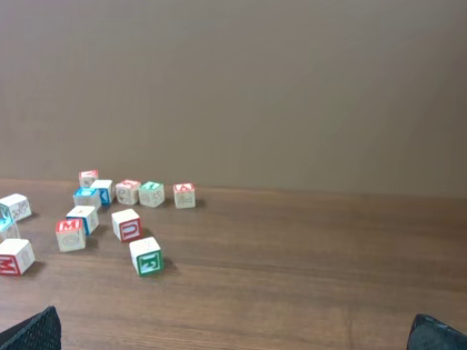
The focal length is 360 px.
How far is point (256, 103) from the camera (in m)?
0.575
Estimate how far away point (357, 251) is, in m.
0.460
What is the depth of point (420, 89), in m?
0.536
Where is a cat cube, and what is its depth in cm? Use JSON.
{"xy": [11, 256], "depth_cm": 40.5}
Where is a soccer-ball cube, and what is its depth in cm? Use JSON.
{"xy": [71, 227], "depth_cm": 45.9}
